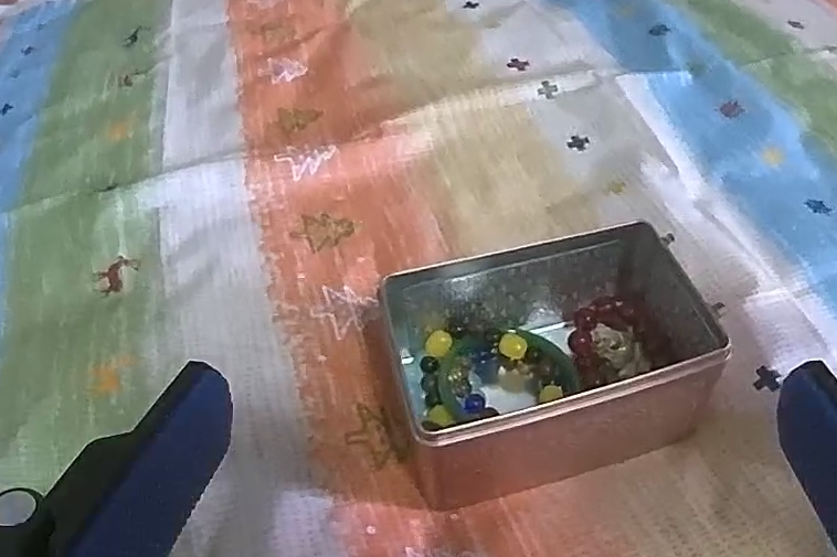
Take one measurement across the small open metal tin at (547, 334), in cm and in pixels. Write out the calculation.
Real size ≈ 11.1 cm
Edges: (528, 246), (578, 474)
Apparent size = √((578 - 528)² + (474 - 246)²) = 233 px
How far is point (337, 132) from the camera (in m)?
0.485
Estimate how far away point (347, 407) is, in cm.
31.7
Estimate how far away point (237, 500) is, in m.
0.267
